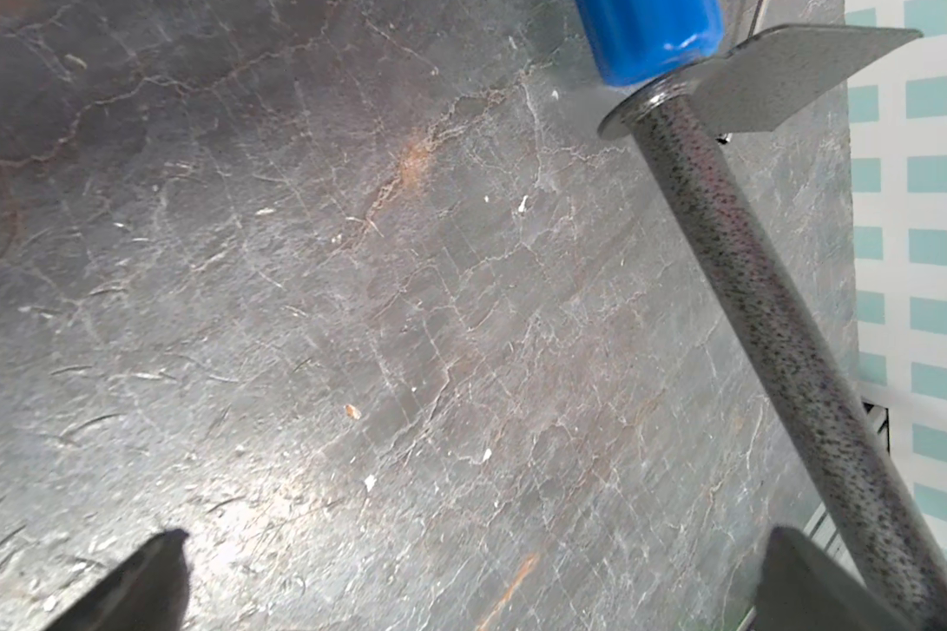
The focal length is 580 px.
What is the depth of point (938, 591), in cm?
16.2
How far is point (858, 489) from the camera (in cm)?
16.9
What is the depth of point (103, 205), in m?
0.146
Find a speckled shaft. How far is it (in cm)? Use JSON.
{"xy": [877, 520], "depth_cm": 16.7}
